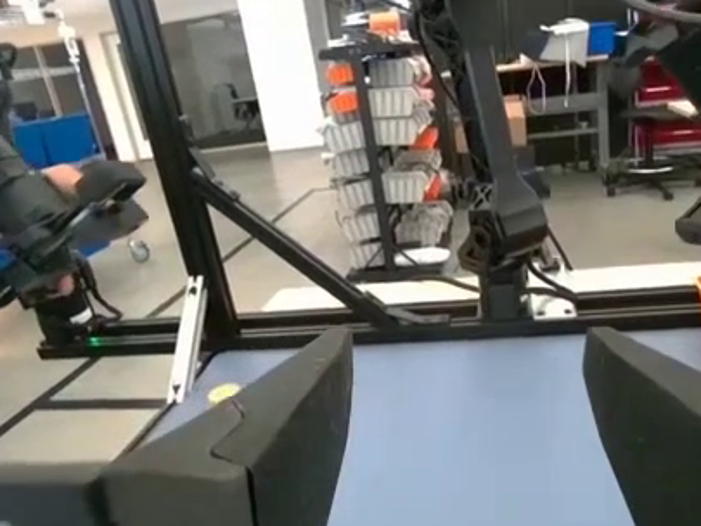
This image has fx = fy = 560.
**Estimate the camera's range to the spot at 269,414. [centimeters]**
~7.1cm.

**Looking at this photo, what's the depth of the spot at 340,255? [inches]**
~125.1in.

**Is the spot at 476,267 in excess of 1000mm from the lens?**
Nope.

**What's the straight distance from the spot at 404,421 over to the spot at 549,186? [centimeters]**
~403.0cm.

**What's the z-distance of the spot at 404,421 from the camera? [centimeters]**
~53.0cm.

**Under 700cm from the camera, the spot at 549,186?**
Yep.

